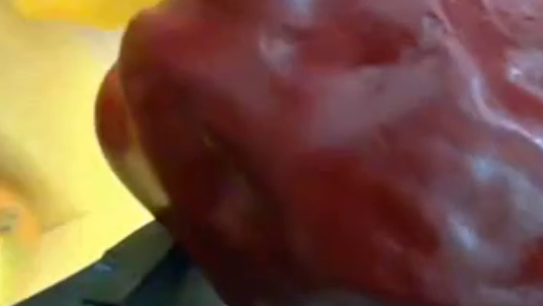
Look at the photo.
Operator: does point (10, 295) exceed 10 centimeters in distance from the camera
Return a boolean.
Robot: true
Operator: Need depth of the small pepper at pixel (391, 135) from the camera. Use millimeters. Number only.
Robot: 62
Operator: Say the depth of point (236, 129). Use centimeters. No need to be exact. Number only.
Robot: 7
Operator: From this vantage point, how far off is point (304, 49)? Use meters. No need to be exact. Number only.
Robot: 0.06
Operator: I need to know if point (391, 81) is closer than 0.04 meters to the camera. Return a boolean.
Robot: false
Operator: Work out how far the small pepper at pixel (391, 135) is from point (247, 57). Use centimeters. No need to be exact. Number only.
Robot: 2
